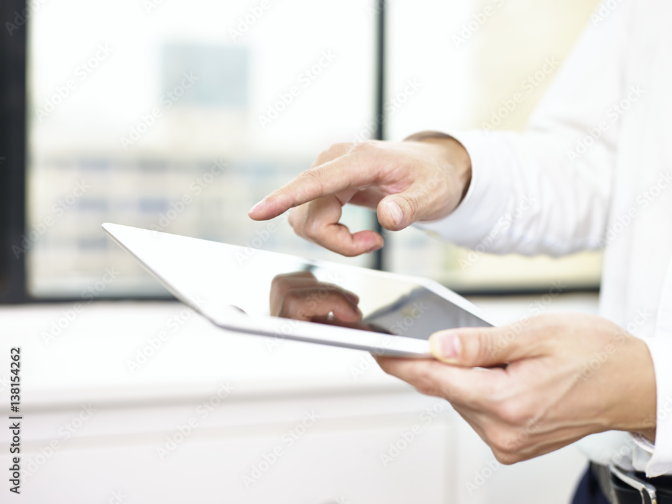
The longest visible dimension of the white tablet is 24 cm.
Along the camera's viewing axis, the white tablet is 44 cm out.
